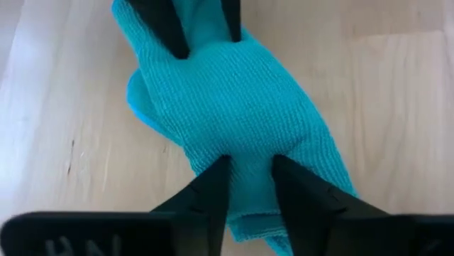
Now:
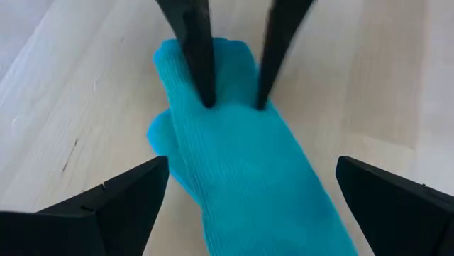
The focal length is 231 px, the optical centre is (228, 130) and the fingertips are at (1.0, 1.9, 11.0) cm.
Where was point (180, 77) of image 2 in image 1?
[139, 23]
